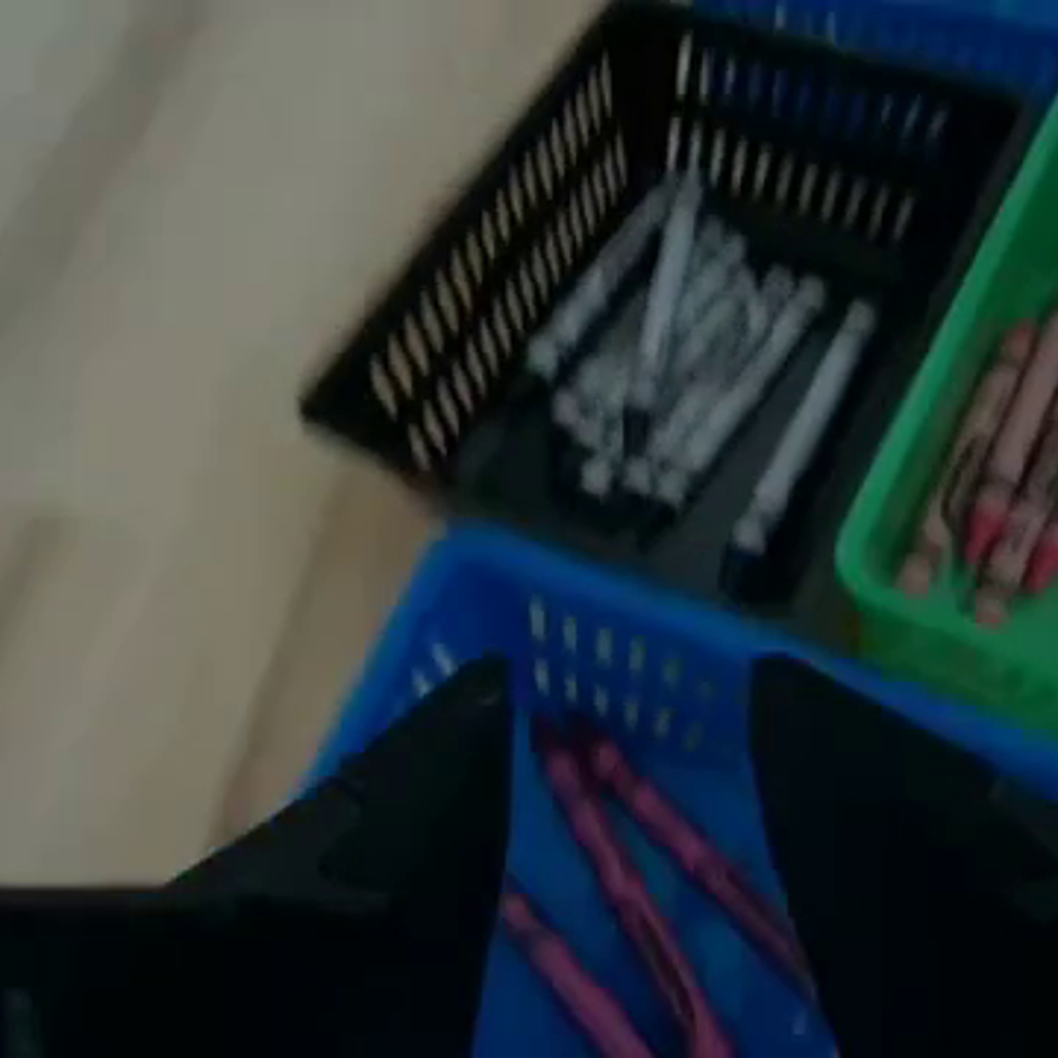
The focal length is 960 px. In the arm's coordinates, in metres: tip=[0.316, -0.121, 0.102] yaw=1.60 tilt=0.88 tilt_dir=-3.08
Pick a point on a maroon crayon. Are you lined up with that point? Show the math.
Maroon crayon: pixel (627, 880)
Going straight down, the gripper lands at: (632, 874)
Error right in the picture ≈ -0.001 m
Error up in the picture ≈ -0.001 m
Picture right, in the arm's axes = (cos(yaw), sin(yaw)) = (cos(1.60), sin(1.60)) = (-0.029, 1.000)
Picture up, in the arm's axes = (-sin(yaw), cos(yaw)) = (-1.000, -0.029)
Move = error right * picture right + error up * picture up = -0.001 * (-0.029, 1.000) + (-0.001) * (-1.000, -0.029) = (0.001, -0.001) m
Target = tip + move = (0.316, -0.121) + (0.001, -0.001) = (0.317, -0.122) m
Distance to move = sqrt(0.001^2 + (-0.001)^2) = 0.001 m
Lined up (within 0.02 m)? 0.001 < 0.02, so yes
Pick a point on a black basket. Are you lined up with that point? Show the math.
Black basket: pixel (856, 151)
Going straight down, the gripper lands at: (632, 874)
Error right in the picture ≈ 0.066 m
Error up in the picture ≈ 0.177 m
Picture right, in the arm's axes = (cos(yaw), sin(yaw)) = (cos(1.60), sin(1.60)) = (-0.029, 1.000)
Picture up, in the arm's axes = (-sin(yaw), cos(yaw)) = (-1.000, -0.029)
Move = error right * picture right + error up * picture up = 0.066 * (-0.029, 1.000) + 0.177 * (-1.000, -0.029) = (-0.179, 0.061) m
Target = tip + move = (0.316, -0.121) + (-0.179, 0.061) = (0.137, -0.060) m
Distance to move = sqrt((-0.179)^2 + 0.061^2) = 0.189 m
Lined up (within 0.02 m)? 0.189 >= 0.02, so no
